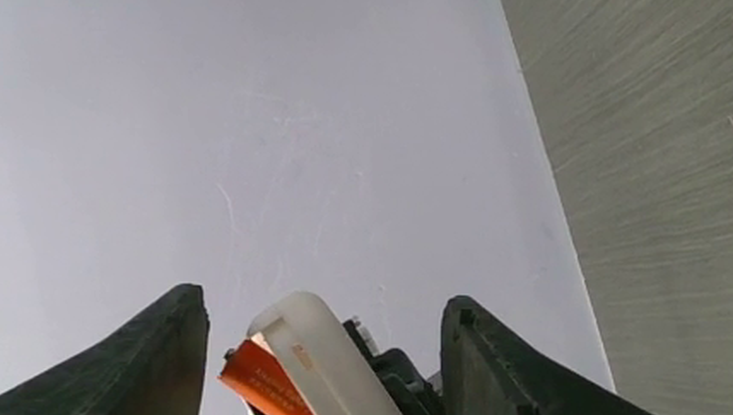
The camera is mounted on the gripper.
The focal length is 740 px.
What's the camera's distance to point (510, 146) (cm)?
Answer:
approx. 78.9cm
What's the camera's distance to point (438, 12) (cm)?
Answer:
approx. 81.1cm
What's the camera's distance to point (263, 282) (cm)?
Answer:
approx. 71.7cm
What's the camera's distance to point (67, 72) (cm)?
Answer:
approx. 72.5cm
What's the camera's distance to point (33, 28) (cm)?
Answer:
approx. 72.8cm
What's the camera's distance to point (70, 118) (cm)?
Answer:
approx. 71.6cm
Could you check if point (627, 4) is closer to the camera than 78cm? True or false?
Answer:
true
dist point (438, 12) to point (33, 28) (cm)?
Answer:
approx. 42.0cm
